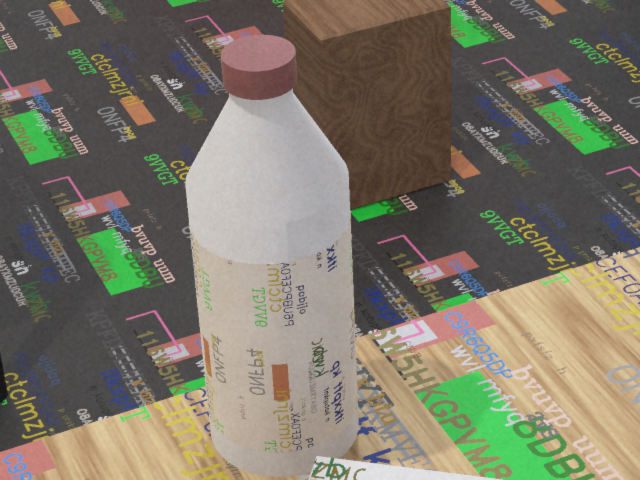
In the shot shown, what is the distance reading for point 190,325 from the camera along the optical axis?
1.93 m

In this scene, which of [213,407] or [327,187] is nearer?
[327,187]

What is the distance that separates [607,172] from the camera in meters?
2.14

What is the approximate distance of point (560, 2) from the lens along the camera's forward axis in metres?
2.50

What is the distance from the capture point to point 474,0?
2518 mm

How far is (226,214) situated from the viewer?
0.73 meters

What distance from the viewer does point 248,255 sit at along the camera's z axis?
733mm

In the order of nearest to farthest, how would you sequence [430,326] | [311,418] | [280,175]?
[280,175], [311,418], [430,326]

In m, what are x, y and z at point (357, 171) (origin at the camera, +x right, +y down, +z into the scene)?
(0.043, -0.079, 2.071)

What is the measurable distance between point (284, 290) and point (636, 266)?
0.25m

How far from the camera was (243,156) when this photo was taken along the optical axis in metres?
0.72

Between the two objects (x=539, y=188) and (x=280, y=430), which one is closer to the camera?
(x=280, y=430)

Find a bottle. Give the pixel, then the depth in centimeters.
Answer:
(273, 271), 73.6 centimeters

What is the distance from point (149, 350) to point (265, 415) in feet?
3.71

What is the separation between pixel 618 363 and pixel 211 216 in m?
0.24

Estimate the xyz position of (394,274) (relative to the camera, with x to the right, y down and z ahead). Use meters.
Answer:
(0.083, 0.038, 1.994)

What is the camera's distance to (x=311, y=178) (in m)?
0.73

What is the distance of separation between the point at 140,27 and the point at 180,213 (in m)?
0.47
